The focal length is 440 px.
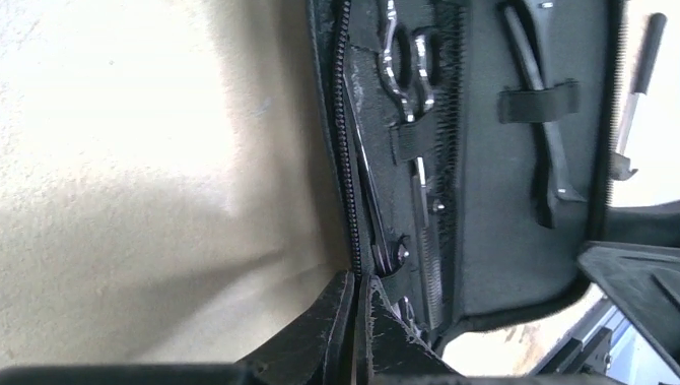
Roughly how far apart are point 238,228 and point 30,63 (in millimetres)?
70

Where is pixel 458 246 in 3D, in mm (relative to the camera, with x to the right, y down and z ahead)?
(61, 28, 217)

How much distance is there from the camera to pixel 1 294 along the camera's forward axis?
0.113 meters

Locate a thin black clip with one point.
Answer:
[552, 144]

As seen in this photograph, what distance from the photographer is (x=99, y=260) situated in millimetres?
125

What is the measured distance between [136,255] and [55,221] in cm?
2.2

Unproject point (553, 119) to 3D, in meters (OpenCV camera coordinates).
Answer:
(0.101, -0.034, 0.197)

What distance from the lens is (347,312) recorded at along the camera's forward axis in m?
0.110

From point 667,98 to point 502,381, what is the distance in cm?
62.3

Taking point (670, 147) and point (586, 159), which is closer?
point (586, 159)

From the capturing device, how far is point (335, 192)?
0.176 metres

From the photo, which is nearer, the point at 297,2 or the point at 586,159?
the point at 297,2

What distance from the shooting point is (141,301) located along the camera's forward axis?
0.440ft

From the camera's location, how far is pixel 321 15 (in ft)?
0.464

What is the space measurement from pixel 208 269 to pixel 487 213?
13.8cm

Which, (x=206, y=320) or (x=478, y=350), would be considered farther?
(x=478, y=350)

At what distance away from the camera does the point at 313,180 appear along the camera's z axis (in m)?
0.168

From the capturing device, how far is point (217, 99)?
0.139 meters
